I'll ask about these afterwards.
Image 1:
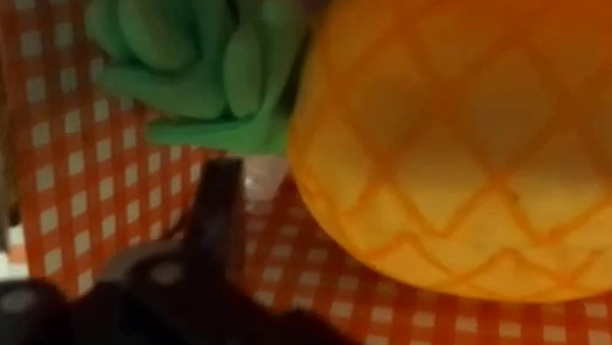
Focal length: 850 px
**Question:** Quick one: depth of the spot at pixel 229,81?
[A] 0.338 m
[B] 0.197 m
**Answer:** [B] 0.197 m

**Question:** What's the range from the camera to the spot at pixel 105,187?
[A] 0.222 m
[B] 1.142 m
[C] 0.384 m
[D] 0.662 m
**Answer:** [A] 0.222 m

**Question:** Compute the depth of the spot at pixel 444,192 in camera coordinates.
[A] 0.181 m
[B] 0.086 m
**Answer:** [A] 0.181 m

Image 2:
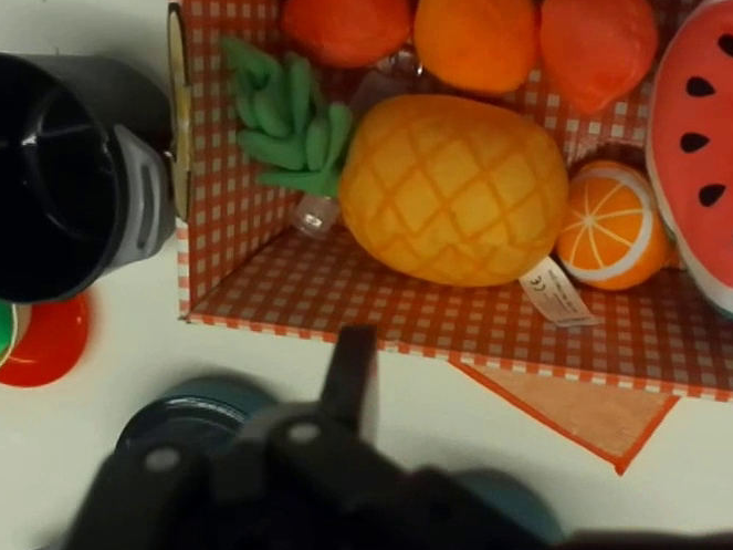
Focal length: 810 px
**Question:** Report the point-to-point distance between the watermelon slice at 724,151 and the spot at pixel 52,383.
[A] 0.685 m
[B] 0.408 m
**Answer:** [B] 0.408 m

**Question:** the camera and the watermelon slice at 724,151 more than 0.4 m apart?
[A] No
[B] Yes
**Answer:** [A] No

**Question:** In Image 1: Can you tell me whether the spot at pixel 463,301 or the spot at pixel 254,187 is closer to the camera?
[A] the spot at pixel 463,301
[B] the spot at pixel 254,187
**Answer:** [A] the spot at pixel 463,301

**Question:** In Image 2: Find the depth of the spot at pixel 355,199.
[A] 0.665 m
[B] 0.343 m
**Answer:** [B] 0.343 m

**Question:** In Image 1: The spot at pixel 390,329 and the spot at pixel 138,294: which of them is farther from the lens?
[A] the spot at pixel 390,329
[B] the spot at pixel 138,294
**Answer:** [A] the spot at pixel 390,329

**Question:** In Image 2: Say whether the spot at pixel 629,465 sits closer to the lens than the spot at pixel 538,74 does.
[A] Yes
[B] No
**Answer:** [B] No

